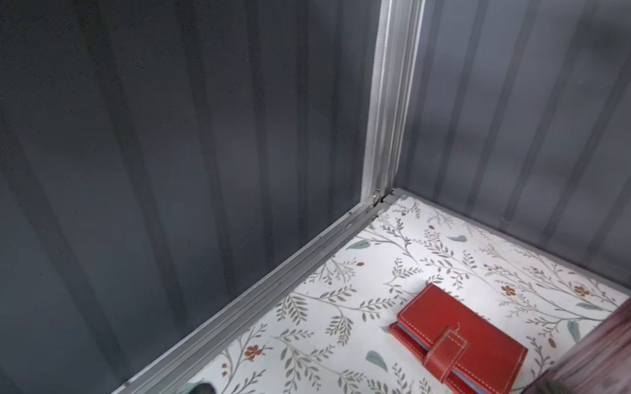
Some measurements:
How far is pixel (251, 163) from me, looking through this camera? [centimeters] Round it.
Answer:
35cm
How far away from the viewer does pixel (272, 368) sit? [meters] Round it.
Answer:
0.27m
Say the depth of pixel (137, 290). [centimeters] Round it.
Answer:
31cm
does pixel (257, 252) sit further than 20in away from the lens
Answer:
no
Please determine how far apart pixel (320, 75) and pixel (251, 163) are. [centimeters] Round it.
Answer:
12cm
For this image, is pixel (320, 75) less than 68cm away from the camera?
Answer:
yes
